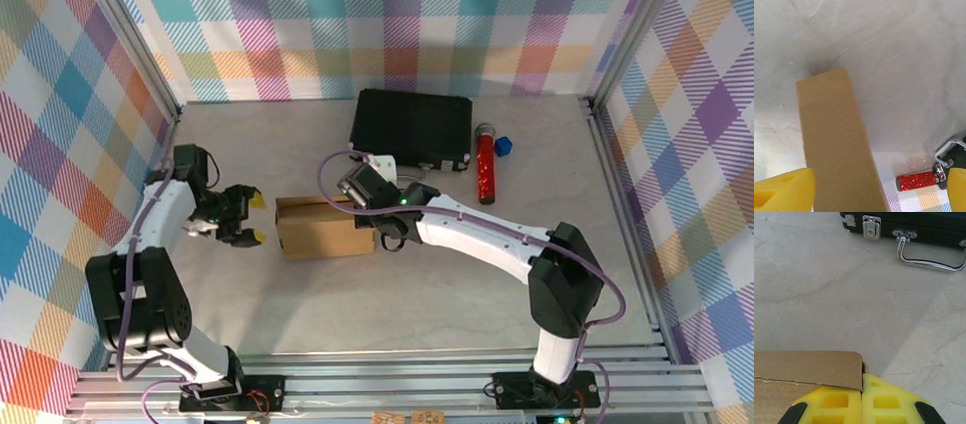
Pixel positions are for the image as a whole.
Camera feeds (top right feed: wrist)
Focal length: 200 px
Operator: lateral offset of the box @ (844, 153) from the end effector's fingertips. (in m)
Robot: The arm's lateral step to align the jaws with the box @ (844, 153) is 0.023 m to the left.
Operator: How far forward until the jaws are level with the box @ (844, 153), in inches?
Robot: The forward distance from the fingertips along the tool axis to the box @ (844, 153) is 1.3 in.
